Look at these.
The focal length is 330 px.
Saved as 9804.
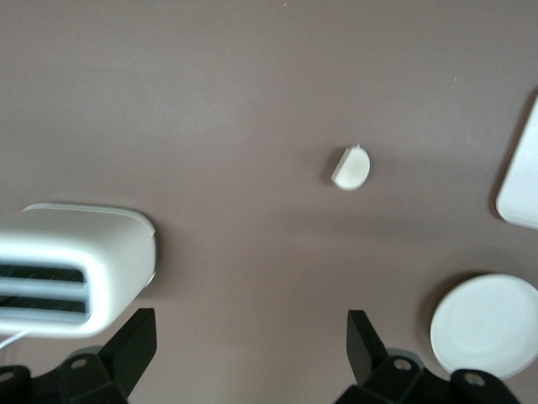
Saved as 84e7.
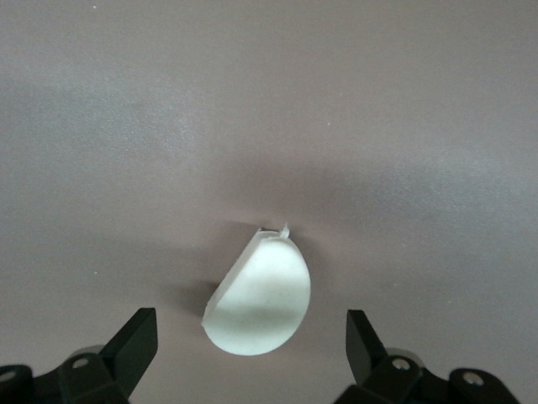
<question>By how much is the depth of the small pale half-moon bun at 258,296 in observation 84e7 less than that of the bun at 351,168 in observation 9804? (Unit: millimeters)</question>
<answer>323 millimeters</answer>
